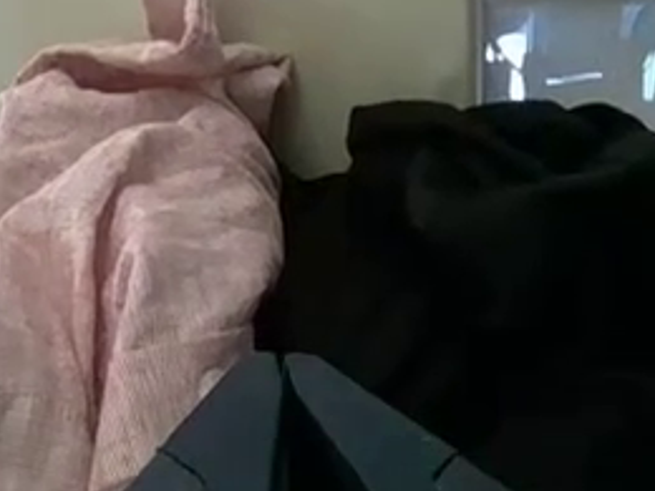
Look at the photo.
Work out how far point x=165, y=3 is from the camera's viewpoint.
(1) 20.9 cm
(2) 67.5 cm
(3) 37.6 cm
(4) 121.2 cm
3
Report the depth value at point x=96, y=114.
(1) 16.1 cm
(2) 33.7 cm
2
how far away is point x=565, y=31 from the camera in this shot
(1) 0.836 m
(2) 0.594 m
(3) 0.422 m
2
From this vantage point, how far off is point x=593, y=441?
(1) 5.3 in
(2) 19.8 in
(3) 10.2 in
3
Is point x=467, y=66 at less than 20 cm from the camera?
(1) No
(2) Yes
1
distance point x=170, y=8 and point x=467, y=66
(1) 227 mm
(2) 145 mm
2
